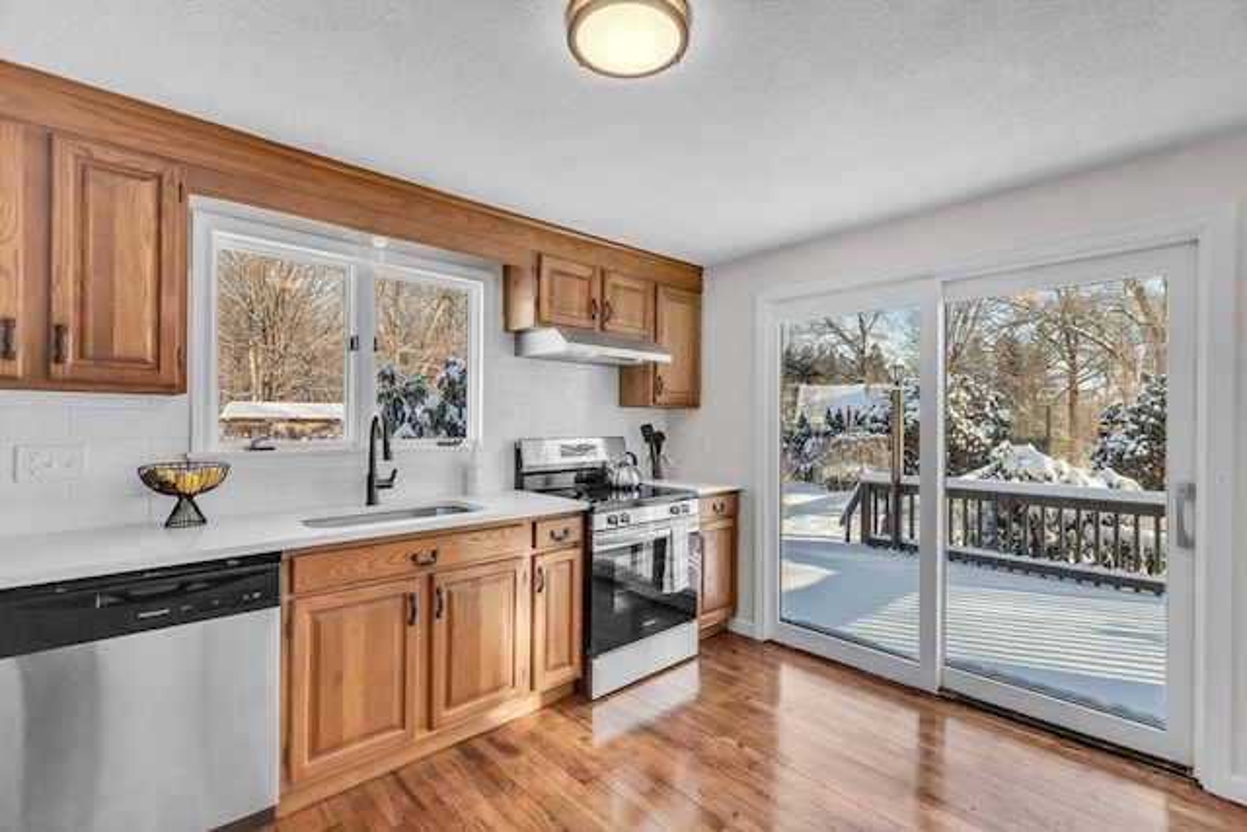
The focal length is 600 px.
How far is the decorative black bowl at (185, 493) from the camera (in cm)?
214.5
